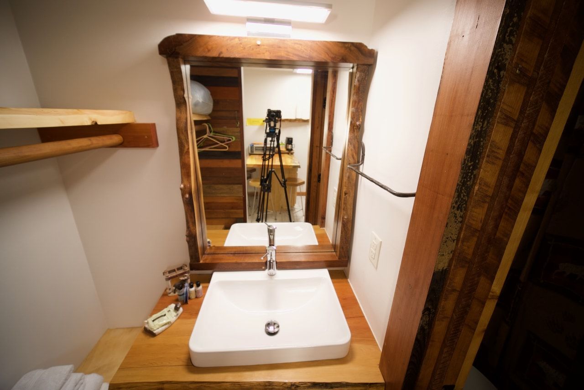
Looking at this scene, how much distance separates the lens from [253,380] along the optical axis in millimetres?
655

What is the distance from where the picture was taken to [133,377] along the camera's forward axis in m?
0.66

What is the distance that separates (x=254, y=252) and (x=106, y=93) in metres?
0.89

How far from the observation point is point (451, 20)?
45 centimetres

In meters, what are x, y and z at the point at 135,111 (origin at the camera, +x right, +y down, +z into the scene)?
(-0.63, -0.33, 0.85)

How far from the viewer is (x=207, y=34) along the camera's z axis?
784mm

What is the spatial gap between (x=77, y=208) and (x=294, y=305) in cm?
108

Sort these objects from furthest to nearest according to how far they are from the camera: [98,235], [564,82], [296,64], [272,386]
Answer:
[98,235] > [296,64] > [272,386] > [564,82]

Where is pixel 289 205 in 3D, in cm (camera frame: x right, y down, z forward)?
(-2, 6, 110)

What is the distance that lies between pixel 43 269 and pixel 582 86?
7.02 ft

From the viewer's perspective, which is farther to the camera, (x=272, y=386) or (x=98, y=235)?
(x=98, y=235)

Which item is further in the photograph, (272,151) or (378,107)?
(272,151)

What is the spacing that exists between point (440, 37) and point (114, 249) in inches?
57.5

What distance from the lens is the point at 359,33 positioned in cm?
83

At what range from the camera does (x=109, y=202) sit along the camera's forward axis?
0.95 metres

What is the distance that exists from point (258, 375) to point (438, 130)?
33.4 inches

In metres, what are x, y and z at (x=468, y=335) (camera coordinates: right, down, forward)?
(0.42, 0.34, 0.50)

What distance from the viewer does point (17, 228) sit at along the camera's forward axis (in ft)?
2.54

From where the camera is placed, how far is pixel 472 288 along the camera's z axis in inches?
18.3

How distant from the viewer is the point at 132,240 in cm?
102

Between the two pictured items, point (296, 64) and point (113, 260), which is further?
point (113, 260)

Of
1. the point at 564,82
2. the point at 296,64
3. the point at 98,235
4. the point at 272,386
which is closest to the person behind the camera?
the point at 564,82

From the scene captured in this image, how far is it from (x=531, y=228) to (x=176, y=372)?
1.42 m
